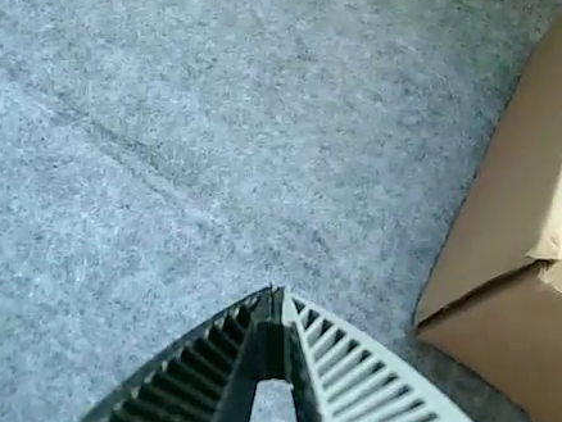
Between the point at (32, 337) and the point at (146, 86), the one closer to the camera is the point at (32, 337).
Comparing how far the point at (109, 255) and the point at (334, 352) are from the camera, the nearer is the point at (334, 352).
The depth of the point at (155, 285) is 19 cm.
